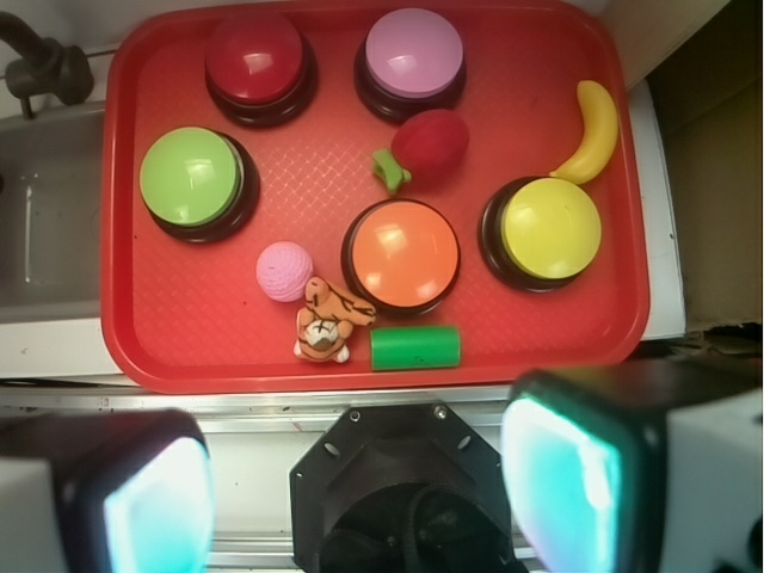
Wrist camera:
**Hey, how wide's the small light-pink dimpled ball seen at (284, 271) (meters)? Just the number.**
0.036

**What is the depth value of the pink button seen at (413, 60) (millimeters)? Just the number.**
276

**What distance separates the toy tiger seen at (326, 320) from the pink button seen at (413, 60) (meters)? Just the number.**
0.195

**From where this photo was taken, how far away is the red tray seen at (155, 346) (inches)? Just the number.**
11.4

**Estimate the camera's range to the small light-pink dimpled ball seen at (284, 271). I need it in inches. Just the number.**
10.4

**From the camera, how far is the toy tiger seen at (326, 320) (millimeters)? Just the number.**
271

